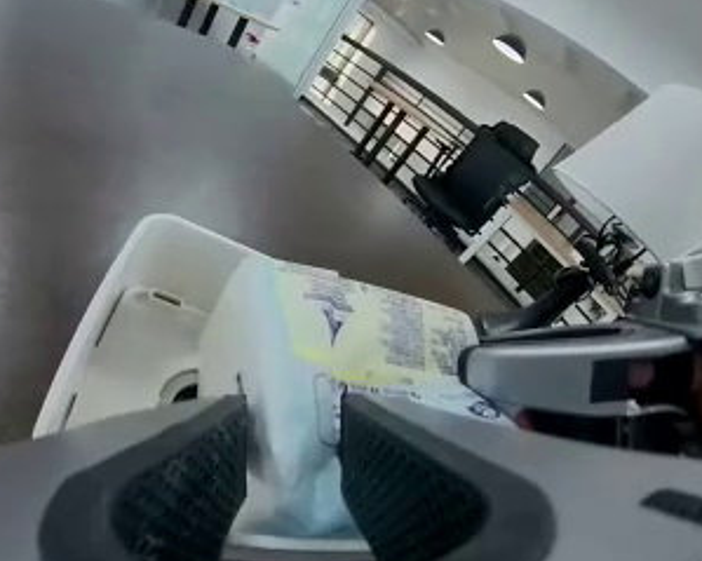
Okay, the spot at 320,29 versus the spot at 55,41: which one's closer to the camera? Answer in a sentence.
In the comparison between the spot at 320,29 and the spot at 55,41, the closer to the camera is the spot at 55,41.
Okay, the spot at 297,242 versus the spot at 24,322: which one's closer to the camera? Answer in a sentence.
In the comparison between the spot at 297,242 and the spot at 24,322, the closer to the camera is the spot at 24,322.
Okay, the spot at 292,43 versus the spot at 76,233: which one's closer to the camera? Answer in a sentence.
In the comparison between the spot at 292,43 and the spot at 76,233, the closer to the camera is the spot at 76,233.
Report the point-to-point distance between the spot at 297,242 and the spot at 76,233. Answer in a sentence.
The distance from the spot at 297,242 to the spot at 76,233 is 19.4 cm.
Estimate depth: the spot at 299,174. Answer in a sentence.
The camera sees the spot at 299,174 at a depth of 44.7 cm.
